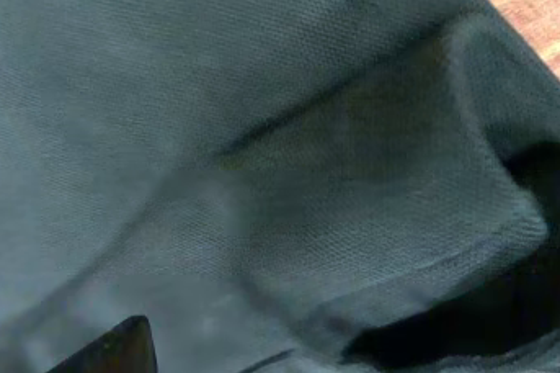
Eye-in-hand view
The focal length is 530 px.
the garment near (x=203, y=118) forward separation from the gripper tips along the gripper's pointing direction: 1 inch
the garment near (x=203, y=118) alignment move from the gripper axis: left by 1.2 inches and up by 1.3 inches
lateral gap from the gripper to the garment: 1 inch left
